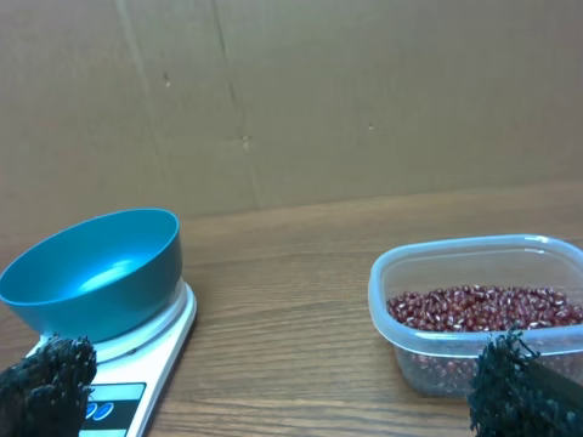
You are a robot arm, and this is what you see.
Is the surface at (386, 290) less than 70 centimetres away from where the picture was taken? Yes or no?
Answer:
Yes.
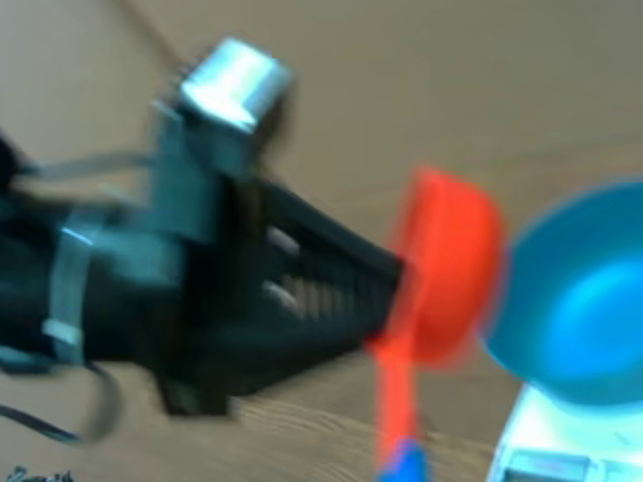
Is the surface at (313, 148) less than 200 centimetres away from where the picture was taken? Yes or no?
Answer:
Yes.
